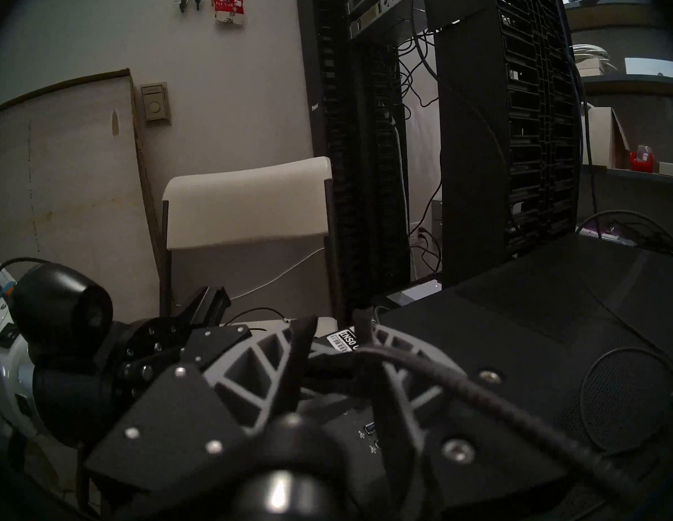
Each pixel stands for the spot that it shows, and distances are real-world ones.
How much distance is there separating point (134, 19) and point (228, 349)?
3.736ft

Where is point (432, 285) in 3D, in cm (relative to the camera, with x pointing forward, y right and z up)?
(107.2, 38.3, -10.1)

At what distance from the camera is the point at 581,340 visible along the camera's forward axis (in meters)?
0.22

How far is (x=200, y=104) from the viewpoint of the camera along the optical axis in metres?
0.82

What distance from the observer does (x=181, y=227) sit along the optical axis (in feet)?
2.29

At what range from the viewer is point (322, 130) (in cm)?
92.5

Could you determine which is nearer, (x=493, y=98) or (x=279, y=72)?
(x=493, y=98)

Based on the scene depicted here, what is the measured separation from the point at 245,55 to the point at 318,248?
78.2 centimetres

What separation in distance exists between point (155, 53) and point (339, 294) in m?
0.96

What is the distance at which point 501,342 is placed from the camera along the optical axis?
0.792ft

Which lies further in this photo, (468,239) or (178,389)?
(468,239)

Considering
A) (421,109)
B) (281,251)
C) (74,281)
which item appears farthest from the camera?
(421,109)

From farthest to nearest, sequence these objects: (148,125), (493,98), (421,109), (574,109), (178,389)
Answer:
1. (421,109)
2. (148,125)
3. (574,109)
4. (493,98)
5. (178,389)

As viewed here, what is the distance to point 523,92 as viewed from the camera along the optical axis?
37.8 cm

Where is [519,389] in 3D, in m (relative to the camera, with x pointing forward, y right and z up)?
(0.187, 0.137, -0.098)

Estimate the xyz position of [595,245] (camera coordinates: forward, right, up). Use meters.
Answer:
(0.425, 0.474, 0.023)

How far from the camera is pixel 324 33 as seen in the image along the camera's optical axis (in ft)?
2.67

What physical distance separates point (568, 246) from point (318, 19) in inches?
38.84

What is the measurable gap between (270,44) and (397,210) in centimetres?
79.7

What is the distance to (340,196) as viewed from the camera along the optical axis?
3.299 feet

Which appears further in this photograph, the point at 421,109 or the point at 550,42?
the point at 421,109

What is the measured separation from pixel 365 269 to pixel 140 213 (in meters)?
0.81

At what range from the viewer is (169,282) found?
68.2 centimetres
